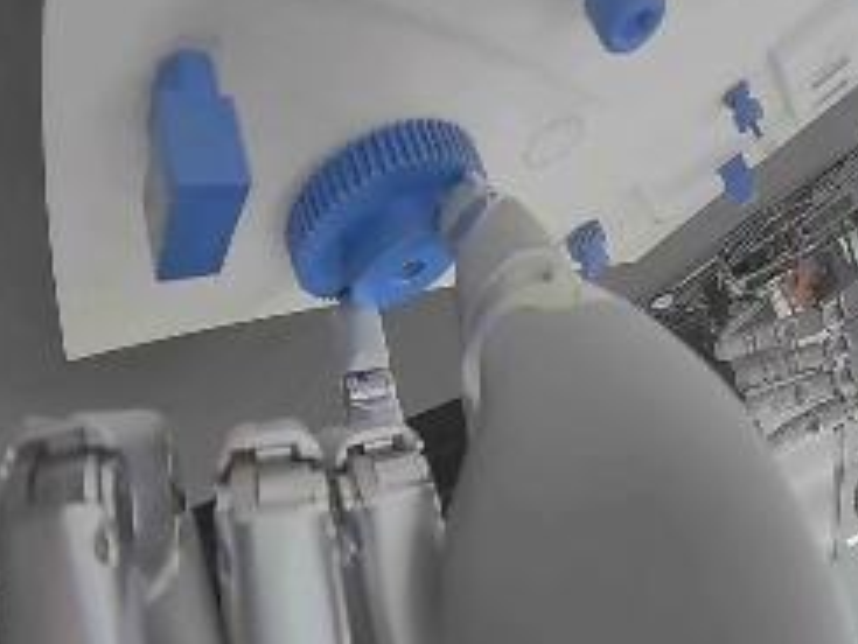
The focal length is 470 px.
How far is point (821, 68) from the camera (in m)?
0.18
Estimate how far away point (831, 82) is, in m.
0.21
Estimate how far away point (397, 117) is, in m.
0.10
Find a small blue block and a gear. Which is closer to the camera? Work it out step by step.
Small blue block: at (201, 159), depth ~ 6.0 cm
Gear: at (376, 215), depth ~ 11.6 cm
Compare the depths: 6.0 < 11.6
Closer to the camera: small blue block
